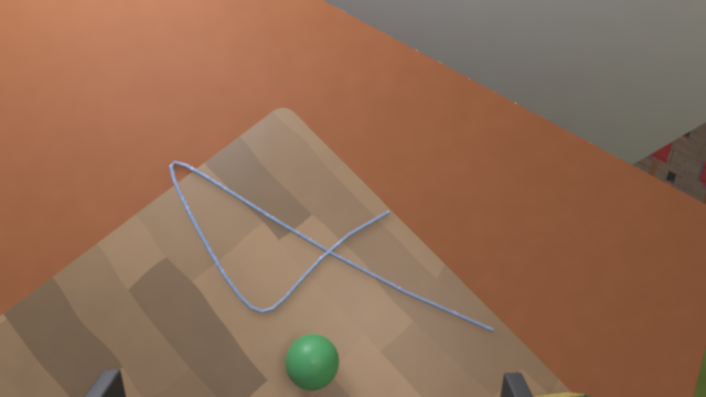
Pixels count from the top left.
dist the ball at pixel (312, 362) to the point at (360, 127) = 215 millimetres
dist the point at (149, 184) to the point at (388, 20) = 508 millimetres
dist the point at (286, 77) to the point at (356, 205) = 144 millimetres
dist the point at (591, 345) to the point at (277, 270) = 271 millimetres
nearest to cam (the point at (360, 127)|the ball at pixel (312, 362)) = the ball at pixel (312, 362)
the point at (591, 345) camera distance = 383 millimetres
